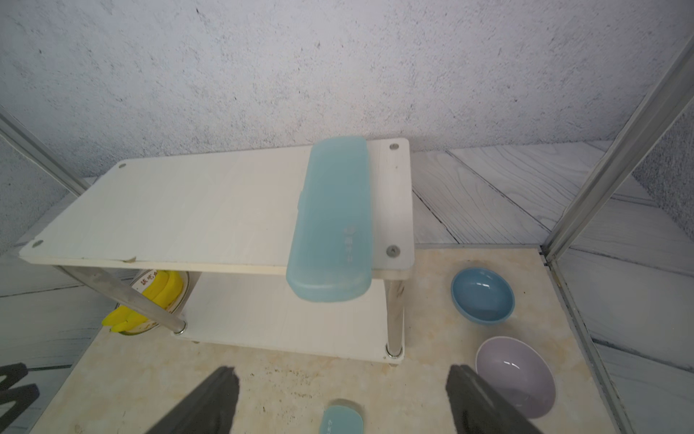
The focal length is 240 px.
Question: Work out how far left or right the teal case near (x=331, y=255) is from the claw. [centimeters] No need to be exact.
Answer: 1 cm left.

Question: How far forward is the teal case near (x=331, y=255), measured from the fingertips along where the gripper points?
A) 21 cm
B) 12 cm
Answer: B) 12 cm

